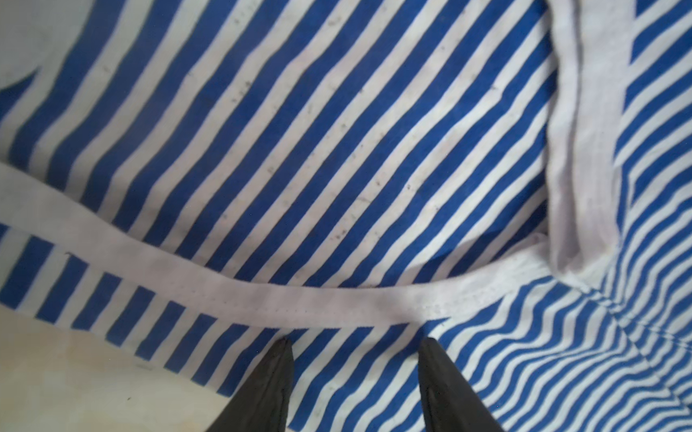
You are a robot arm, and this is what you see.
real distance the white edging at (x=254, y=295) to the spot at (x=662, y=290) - 15.3 centimetres
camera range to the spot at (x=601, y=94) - 7.7 centimetres
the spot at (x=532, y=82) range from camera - 7.8 centimetres
